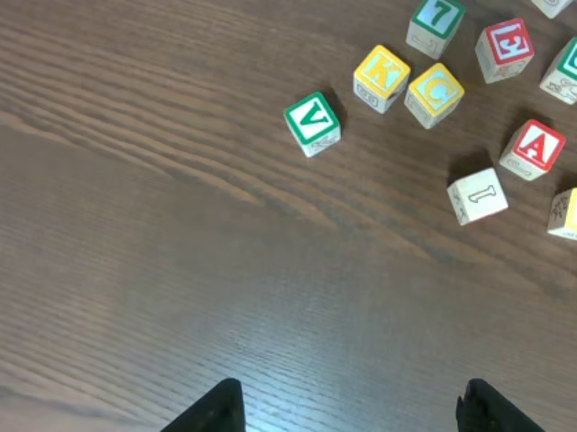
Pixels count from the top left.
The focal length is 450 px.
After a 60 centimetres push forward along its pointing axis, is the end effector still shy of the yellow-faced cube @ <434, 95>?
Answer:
No
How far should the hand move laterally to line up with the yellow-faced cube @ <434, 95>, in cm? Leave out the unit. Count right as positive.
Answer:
6.1
